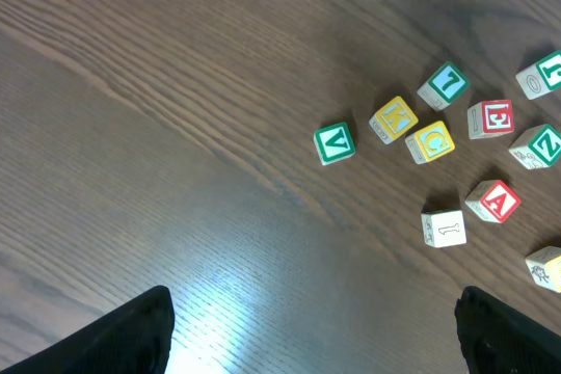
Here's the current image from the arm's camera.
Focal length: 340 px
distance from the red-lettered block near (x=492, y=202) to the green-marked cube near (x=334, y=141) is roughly 15.5 centimetres
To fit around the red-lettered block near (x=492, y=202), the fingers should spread 3.8 centimetres.
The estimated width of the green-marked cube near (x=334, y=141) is 3.2 centimetres.
